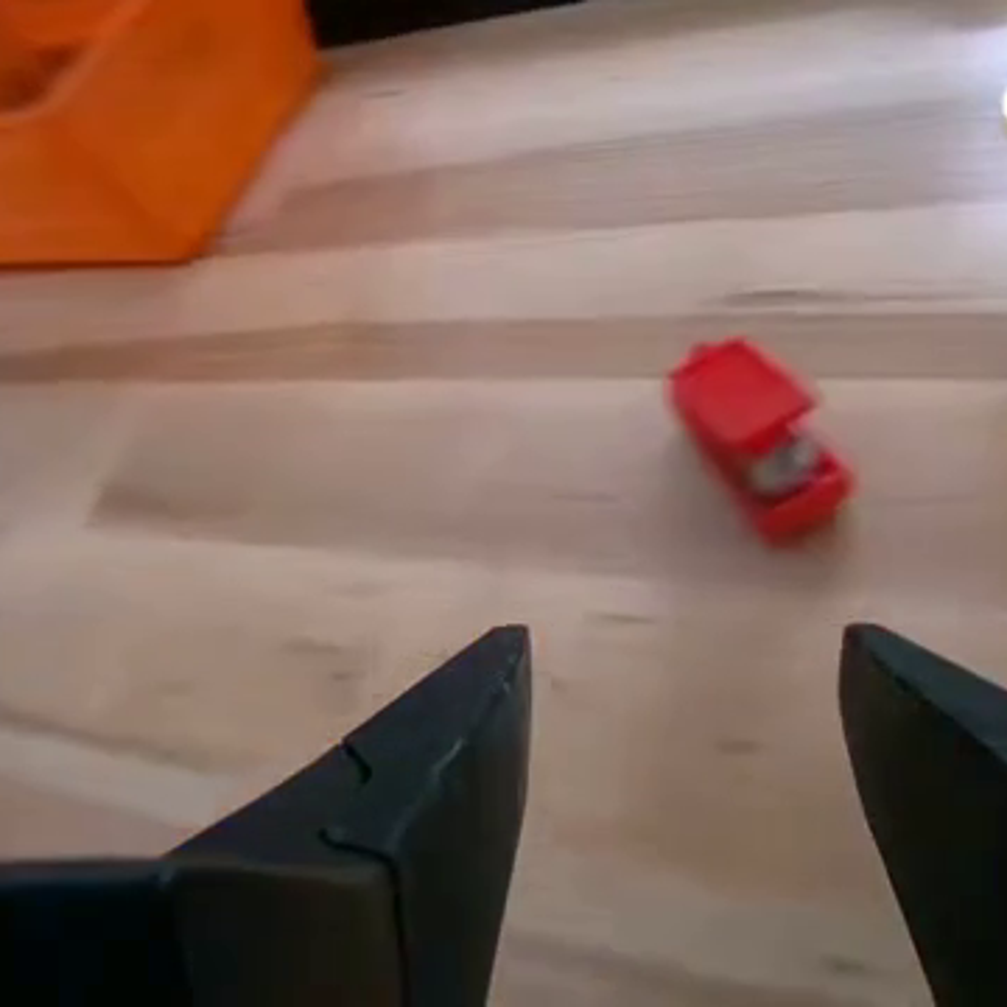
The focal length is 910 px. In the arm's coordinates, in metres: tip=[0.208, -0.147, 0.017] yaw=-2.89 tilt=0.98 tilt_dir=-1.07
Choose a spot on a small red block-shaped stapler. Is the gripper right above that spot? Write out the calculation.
Small red block-shaped stapler: pixel (762, 440)
Where the gripper would land: (770, 749)
Offset right in the picture ~ 0.007 m
Offset up in the picture ~ 0.040 m
Picture right, in the arm's axes = (cos(yaw), sin(yaw)) = (cos(-2.89), sin(-2.89)) = (-0.969, -0.249)
Picture up, in the arm's axes = (-sin(yaw), cos(yaw)) = (0.249, -0.969)
Move = offset right * picture right + offset up * picture up = 0.007 * (-0.969, -0.249) + 0.040 * (0.249, -0.969) = (0.003, -0.041) m
New position = tip + move = (0.208, -0.147) + (0.003, -0.041) = (0.211, -0.188) m
Length of the move = sqrt(0.003**2 + (-0.041)**2) = 0.041 m
Lined up (within 0.02 m)? 0.041 >= 0.02, so no
